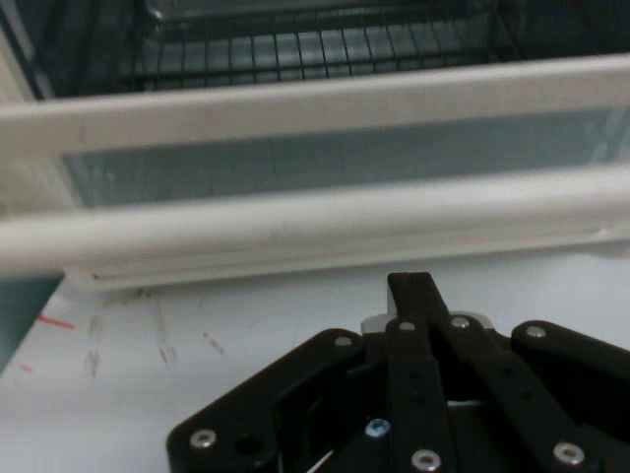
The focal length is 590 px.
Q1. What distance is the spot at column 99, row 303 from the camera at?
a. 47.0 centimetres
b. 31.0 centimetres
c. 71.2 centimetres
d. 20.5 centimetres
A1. a

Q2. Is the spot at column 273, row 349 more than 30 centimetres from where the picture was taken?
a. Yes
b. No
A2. a

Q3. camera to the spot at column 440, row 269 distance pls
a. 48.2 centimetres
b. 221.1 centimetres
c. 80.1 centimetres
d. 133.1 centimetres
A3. a

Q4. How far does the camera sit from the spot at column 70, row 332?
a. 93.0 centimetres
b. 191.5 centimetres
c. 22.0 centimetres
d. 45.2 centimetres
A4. d

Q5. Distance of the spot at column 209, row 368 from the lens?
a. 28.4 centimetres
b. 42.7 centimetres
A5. b

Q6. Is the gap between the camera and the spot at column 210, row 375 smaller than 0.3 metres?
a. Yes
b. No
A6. b

